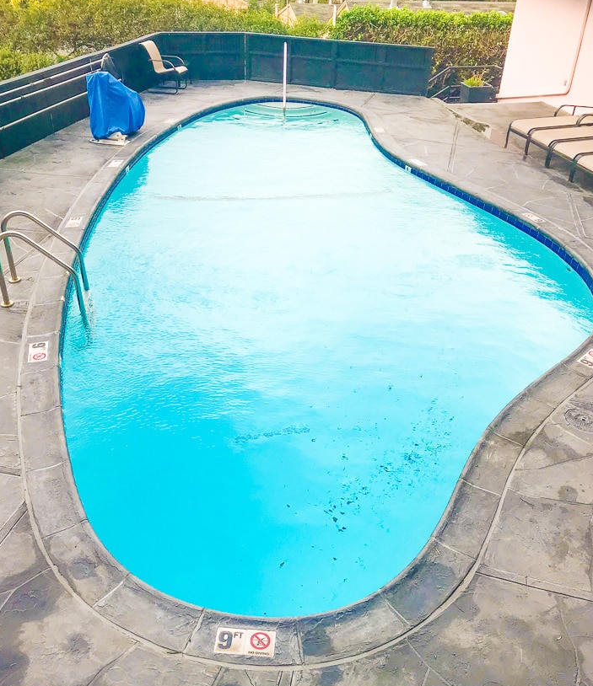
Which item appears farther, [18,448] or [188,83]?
[188,83]

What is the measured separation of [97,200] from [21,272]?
249cm

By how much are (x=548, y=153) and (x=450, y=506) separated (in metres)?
8.45

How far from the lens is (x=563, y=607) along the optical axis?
12.3 ft

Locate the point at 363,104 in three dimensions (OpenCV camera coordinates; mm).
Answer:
(1692, -6054, 15228)

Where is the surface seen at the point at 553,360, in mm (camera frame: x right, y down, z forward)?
(2969, 201, 6905)

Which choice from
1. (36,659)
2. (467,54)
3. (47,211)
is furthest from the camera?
(467,54)

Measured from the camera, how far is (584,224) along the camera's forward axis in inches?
354

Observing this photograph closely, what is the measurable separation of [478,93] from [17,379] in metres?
15.1

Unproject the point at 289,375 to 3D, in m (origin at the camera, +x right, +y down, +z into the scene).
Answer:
(-0.08, 0.36, 6.60)

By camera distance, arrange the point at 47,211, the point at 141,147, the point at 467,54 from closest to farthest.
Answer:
the point at 47,211 < the point at 141,147 < the point at 467,54

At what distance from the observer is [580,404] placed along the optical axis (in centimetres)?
552

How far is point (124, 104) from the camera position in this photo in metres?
11.4

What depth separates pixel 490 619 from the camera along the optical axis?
12.0ft

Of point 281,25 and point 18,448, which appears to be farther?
point 281,25

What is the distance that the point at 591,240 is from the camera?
852 centimetres

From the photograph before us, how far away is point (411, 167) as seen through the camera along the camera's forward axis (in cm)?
1138

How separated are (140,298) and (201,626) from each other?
4.77m

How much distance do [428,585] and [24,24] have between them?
84.7ft

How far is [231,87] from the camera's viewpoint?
53.5 ft

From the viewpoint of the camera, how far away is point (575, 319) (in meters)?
7.49

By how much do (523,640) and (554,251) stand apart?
6.46m

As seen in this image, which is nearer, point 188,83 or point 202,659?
point 202,659
